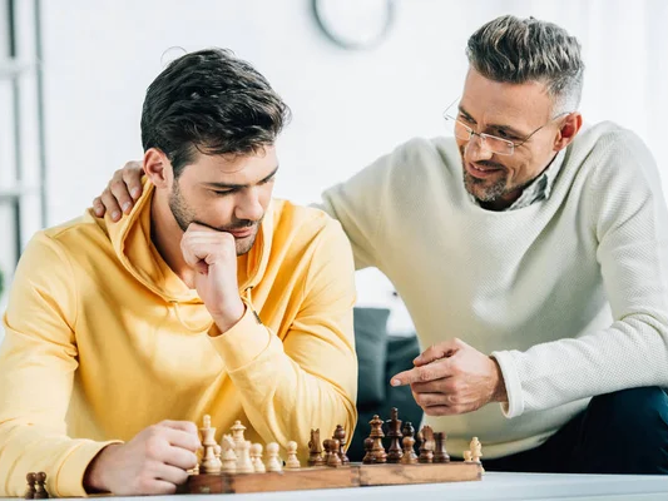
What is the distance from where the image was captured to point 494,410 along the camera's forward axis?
223cm

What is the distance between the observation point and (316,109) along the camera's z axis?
4851 millimetres

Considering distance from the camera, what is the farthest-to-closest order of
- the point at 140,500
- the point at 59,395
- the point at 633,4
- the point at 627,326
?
the point at 633,4 → the point at 627,326 → the point at 59,395 → the point at 140,500

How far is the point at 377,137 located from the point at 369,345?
6.35 ft

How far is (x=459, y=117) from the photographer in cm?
221

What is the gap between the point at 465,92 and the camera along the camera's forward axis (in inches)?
87.8

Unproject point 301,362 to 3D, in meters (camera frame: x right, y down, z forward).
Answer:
(-0.06, 0.20, 1.82)

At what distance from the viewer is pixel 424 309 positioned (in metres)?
2.32

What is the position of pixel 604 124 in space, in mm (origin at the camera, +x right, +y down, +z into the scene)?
(605, -281, 2287)

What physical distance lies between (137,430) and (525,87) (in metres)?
1.07

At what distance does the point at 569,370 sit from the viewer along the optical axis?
1.92 meters

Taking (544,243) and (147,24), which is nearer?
(544,243)

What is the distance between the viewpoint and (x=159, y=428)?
4.34 ft

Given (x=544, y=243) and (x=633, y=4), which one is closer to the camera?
(x=544, y=243)

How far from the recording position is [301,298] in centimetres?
191

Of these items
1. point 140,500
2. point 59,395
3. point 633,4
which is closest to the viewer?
point 140,500

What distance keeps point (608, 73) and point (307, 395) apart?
11.2ft

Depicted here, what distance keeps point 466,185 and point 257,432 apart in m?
0.77

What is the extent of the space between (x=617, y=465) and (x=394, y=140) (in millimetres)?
3199

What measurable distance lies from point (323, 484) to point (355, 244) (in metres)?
1.16

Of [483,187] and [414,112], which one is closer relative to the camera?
[483,187]

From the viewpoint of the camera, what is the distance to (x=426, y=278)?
2292 millimetres

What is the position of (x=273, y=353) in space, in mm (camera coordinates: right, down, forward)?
(-97, 167, 1656)
